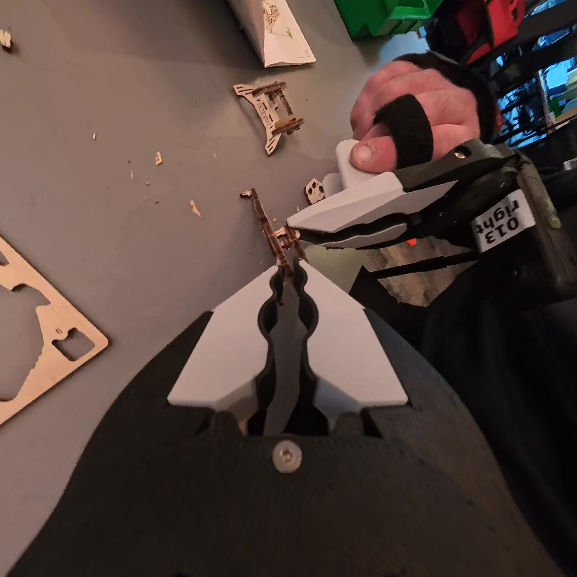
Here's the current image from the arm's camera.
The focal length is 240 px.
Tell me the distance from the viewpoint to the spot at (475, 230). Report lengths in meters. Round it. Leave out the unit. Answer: 0.20
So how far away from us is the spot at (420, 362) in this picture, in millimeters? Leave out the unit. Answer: 74
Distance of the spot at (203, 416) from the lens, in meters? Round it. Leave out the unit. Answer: 0.06
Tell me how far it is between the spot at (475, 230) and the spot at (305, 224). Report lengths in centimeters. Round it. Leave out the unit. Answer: 15
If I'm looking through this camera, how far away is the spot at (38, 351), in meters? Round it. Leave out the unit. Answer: 0.11
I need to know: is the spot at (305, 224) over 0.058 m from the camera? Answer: yes
